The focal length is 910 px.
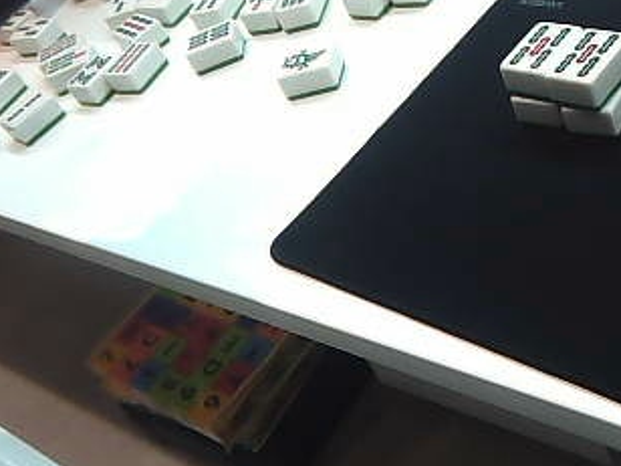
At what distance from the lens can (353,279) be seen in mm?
527

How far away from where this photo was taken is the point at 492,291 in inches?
18.58

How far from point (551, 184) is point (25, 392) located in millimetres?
1558

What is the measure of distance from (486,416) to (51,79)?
0.793 metres

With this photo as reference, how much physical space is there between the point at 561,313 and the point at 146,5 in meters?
0.583

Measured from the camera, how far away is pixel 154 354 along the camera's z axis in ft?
4.743

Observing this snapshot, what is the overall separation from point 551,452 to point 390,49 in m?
0.763

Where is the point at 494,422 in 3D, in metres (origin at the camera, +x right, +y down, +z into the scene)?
(0.270, 0.280, 1.323)

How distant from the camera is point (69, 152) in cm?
79.3

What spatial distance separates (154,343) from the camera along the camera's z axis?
1464 mm

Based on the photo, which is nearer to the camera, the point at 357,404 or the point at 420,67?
the point at 420,67

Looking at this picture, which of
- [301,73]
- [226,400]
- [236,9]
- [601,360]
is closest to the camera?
[601,360]

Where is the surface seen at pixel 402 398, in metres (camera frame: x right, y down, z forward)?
(0.144, 0.261, 1.431)

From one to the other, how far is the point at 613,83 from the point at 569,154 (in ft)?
0.157

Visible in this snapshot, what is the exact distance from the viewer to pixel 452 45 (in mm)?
657

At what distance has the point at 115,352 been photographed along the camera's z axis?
1495 mm

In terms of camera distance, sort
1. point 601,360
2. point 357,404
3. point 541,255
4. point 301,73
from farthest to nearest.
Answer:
point 357,404
point 301,73
point 541,255
point 601,360

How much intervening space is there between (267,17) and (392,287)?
0.354 meters

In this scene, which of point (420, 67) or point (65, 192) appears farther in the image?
point (65, 192)

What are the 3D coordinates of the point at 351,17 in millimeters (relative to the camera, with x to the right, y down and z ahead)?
(34, -175, 751)

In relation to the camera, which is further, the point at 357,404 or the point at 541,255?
the point at 357,404

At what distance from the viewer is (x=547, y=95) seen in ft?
1.698

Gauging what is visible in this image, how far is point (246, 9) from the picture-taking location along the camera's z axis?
2.591 feet
